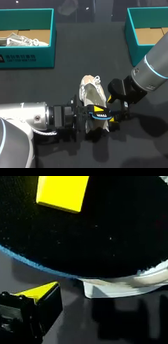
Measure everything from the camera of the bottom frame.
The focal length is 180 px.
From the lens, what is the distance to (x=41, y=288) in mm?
107

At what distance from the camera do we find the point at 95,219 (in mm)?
83

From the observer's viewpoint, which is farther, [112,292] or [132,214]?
[112,292]

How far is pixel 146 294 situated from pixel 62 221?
0.147 m

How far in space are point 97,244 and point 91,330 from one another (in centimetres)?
14.3

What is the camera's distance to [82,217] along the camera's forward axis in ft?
0.264

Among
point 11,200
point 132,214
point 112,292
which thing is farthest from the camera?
point 112,292

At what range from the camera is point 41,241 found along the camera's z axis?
0.069 meters

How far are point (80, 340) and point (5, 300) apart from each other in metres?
0.141

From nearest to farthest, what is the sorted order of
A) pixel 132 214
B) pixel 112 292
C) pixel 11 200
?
pixel 11 200, pixel 132 214, pixel 112 292

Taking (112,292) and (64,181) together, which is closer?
(64,181)

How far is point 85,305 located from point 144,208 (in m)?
0.138

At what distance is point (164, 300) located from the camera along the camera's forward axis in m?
0.181

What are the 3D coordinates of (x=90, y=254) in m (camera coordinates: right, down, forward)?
(0.003, -0.002, 0.079)

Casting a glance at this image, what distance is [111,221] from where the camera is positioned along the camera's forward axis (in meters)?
0.087

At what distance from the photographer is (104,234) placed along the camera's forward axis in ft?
0.277

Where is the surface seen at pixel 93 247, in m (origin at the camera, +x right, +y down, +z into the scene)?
(0.004, -0.006, 0.081)

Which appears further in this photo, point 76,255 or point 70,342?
point 70,342

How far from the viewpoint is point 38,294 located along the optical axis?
0.099 meters

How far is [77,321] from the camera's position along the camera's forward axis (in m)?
0.202

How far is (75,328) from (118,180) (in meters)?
0.167

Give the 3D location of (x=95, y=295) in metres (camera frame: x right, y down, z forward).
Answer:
(0.011, 0.039, 0.194)
